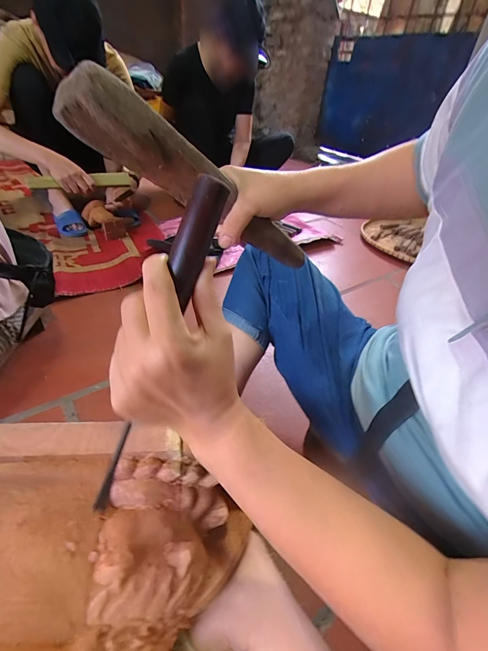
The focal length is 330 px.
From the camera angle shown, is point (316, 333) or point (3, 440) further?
point (316, 333)

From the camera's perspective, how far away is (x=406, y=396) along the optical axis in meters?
0.31

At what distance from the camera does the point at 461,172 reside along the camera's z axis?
0.24m

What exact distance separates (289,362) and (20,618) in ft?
1.36

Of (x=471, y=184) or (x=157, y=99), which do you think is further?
(x=157, y=99)

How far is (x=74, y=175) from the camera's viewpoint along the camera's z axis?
0.93 m

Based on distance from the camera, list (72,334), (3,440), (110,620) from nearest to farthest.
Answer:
(110,620), (3,440), (72,334)

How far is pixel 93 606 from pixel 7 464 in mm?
145

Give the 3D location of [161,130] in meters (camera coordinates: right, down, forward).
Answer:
(-0.064, -0.150, 0.252)

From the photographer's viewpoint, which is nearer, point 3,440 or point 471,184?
point 471,184

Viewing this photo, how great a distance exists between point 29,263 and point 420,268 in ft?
1.99

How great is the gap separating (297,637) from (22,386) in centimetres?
59.5

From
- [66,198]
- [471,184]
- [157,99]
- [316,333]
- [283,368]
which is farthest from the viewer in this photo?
[157,99]

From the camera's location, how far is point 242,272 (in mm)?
571

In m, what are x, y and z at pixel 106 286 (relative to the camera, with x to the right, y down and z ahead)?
(-0.390, -0.112, 0.927)

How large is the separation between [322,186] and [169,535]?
38.2cm

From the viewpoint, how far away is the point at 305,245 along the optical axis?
1.23m

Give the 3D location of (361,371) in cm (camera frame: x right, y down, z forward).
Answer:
(14.3, 5.6, 39.8)

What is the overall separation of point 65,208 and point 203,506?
120.0 cm

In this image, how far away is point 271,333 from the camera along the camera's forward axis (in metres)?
0.57

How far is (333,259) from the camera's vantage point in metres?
1.23

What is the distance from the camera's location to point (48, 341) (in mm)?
727

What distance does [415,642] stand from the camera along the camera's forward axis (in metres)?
0.18
